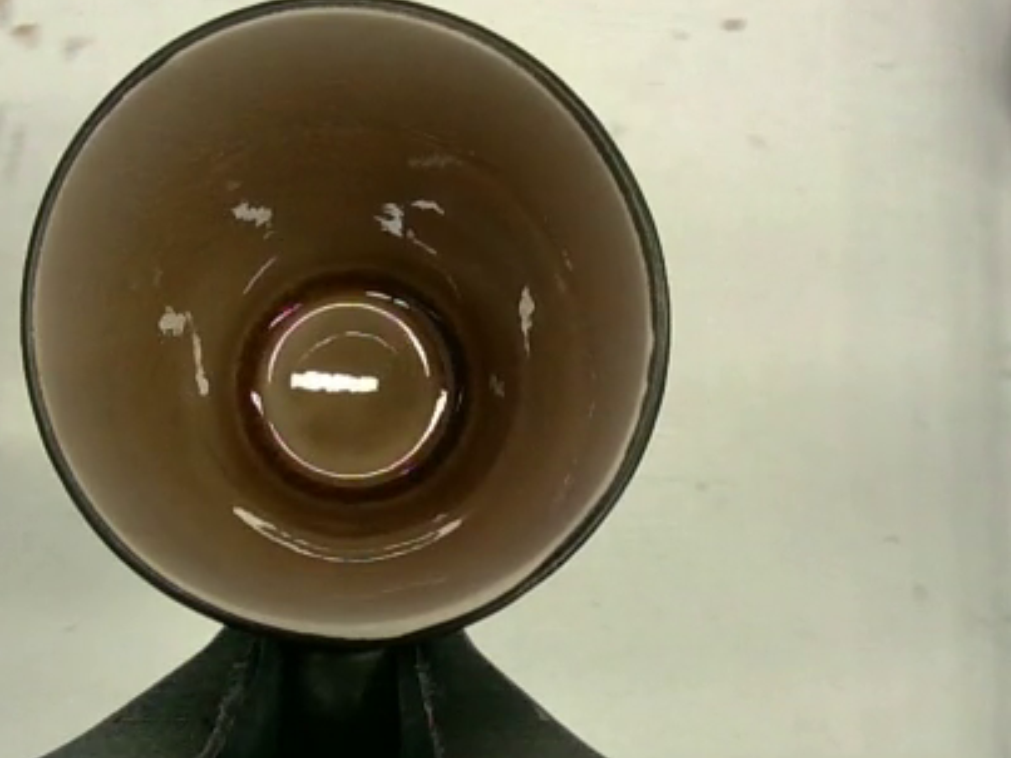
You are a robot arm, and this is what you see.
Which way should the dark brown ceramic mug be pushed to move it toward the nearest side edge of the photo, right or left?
left
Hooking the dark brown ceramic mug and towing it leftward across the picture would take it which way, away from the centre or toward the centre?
away from the centre
